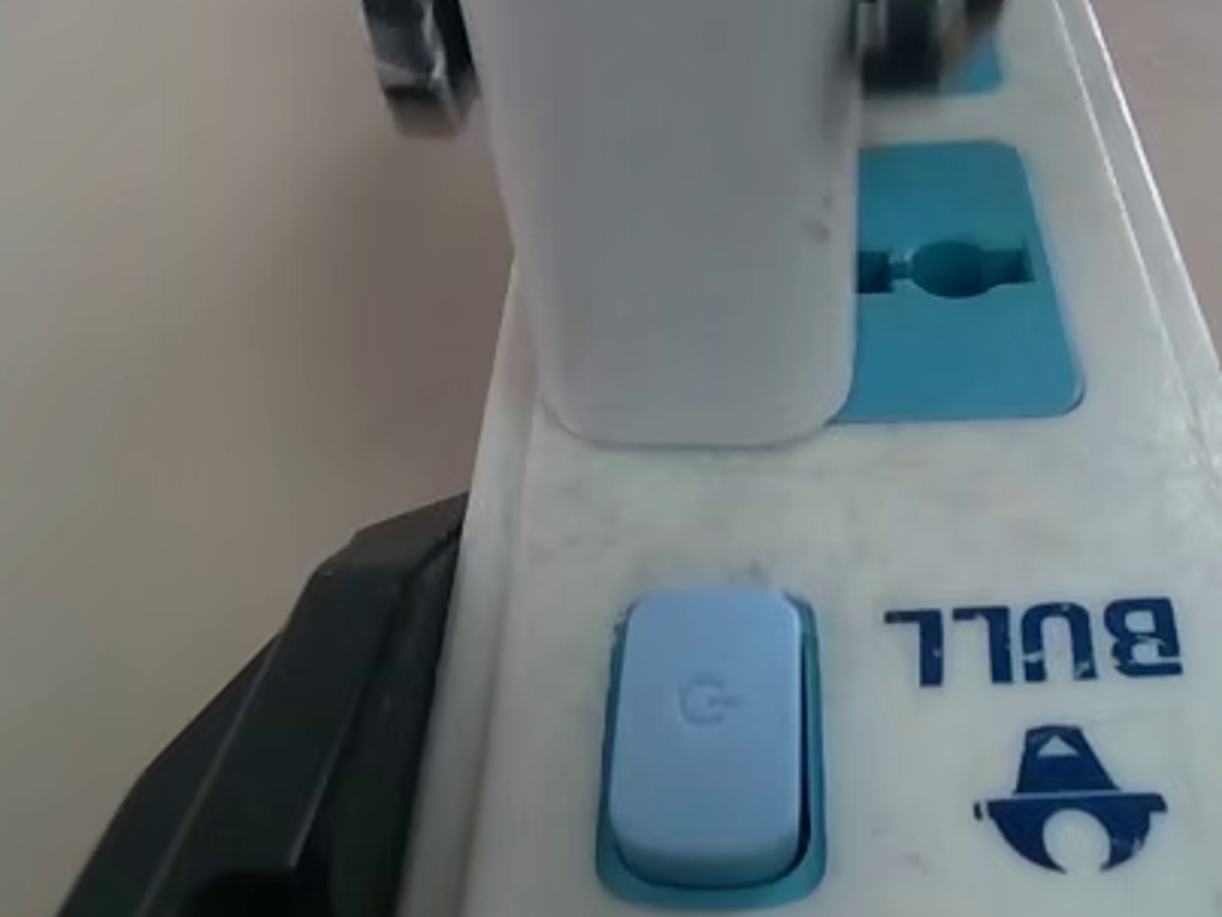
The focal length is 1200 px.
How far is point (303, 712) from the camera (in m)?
0.07
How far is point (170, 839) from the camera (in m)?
0.06
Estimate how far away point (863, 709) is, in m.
0.08
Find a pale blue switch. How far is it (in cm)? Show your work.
Position in the image: (709, 712)
Endpoints: (706, 591), (706, 888)
Size in the image = 888 - 591 = 297 px
Physical size ≈ 1.8 cm
Distance = focal length · physical size / size in the image = 1200 · 1.8 / 297 = 7.3 cm
